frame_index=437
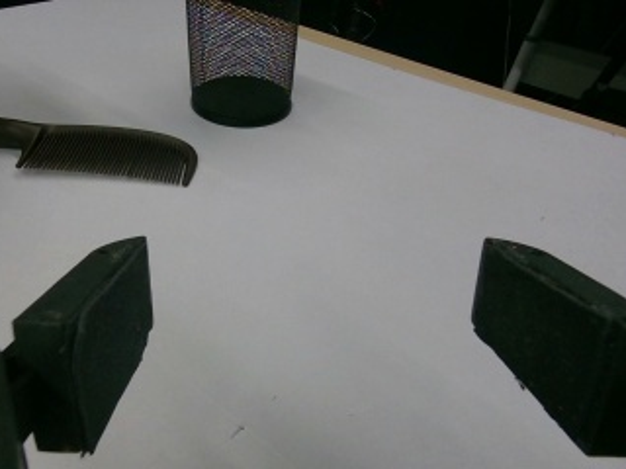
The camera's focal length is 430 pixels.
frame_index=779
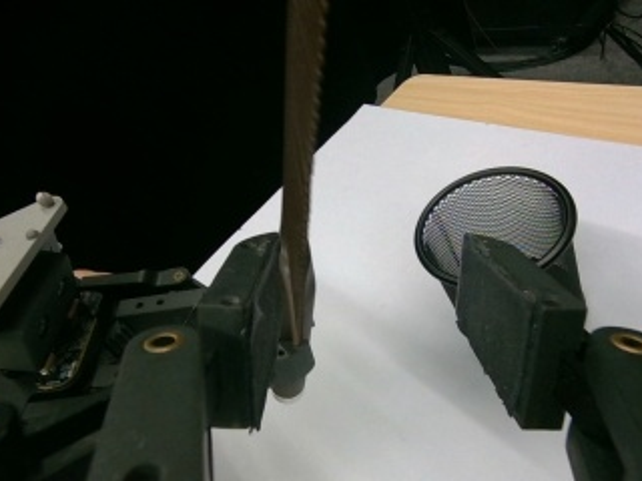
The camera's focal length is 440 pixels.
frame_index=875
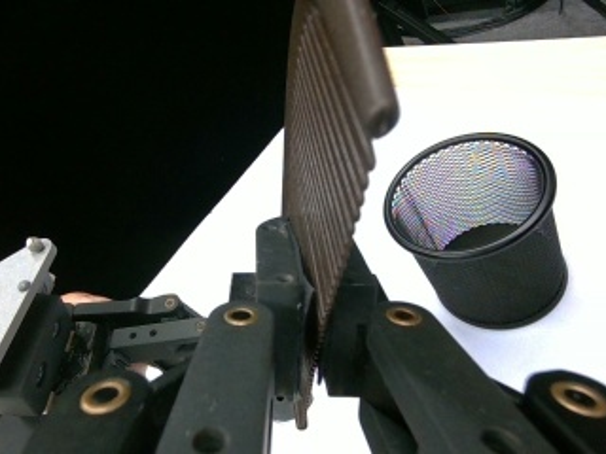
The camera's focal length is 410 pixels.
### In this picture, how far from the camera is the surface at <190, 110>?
107.4 cm.

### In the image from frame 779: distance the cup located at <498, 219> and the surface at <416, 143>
22.6 cm.

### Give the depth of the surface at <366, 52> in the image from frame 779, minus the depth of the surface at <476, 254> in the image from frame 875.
128.2 cm.

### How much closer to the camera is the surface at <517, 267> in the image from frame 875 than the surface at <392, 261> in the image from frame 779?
16.3 cm.

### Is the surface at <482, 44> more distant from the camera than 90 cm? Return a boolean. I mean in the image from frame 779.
True

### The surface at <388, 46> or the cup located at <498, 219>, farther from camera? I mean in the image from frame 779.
The surface at <388, 46>.

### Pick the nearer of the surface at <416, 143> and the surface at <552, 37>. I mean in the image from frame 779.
The surface at <416, 143>.

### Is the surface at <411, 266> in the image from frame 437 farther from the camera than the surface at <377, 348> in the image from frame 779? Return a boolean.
False

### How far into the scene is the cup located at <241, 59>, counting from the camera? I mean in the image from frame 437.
28.7 cm.

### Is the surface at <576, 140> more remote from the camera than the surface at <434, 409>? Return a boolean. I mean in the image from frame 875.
True

